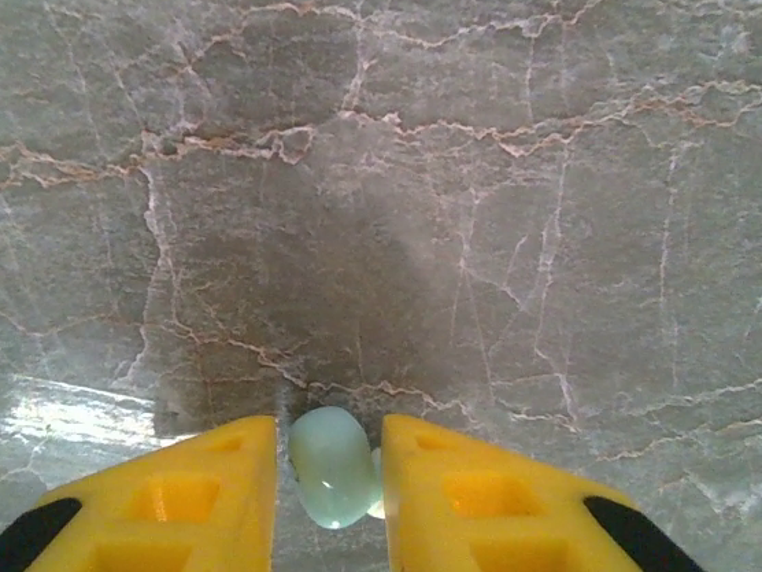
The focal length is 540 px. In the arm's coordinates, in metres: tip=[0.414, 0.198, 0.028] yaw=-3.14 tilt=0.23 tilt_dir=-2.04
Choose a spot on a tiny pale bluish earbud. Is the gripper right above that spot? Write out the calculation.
Tiny pale bluish earbud: pixel (328, 445)
Spot straight below the gripper: (330, 437)
Gap right in the picture ≈ 0.000 m
Gap up in the picture ≈ -0.001 m
Picture right, in the arm's axes = (cos(yaw), sin(yaw)) = (cos(-3.14), sin(-3.14)) = (-1.000, -0.002)
Picture up, in the arm's axes = (-sin(yaw), cos(yaw)) = (0.002, -1.000)
Move = gap right · picture right + gap up · picture up = 0.000 · (-1.000, -0.002) + (-0.001) · (0.002, -1.000) = (0.000, 0.001) m
Target = tip + move = (0.414, 0.198) + (0.000, 0.001) = (0.414, 0.199) m
Length of the move = √(0.000² + 0.001²) = 0.001 m
Lined up (within 0.02 m)? 0.001 < 0.02, so yes
